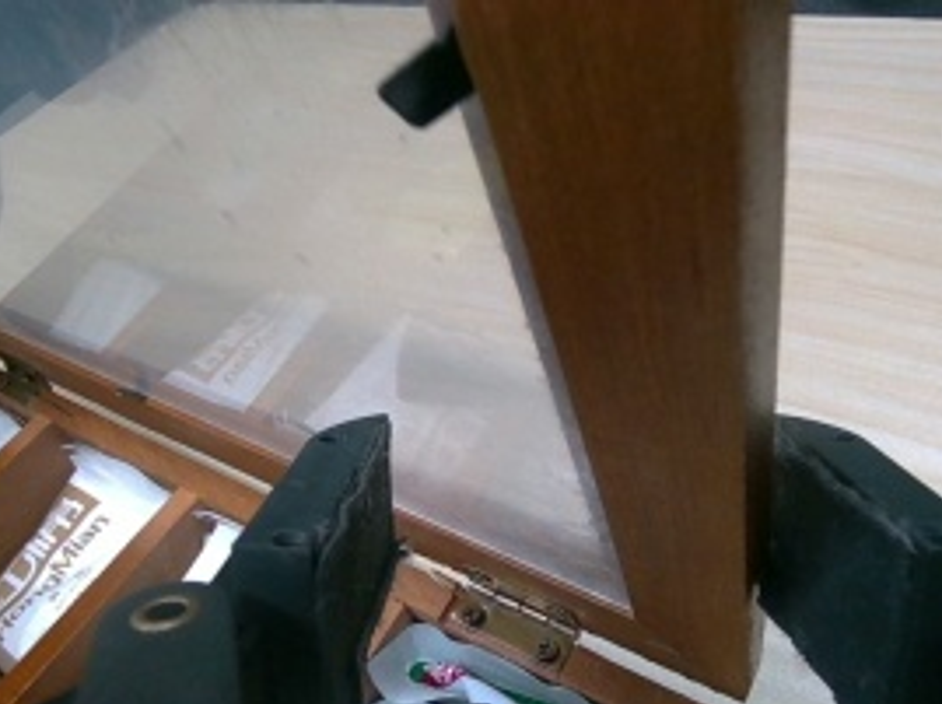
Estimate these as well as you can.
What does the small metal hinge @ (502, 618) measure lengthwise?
Approximately 2.5 centimeters.
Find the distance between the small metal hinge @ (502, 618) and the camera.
Roughly 14.2 centimeters.
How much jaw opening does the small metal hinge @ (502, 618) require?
Around 1.2 centimeters, I'd say.
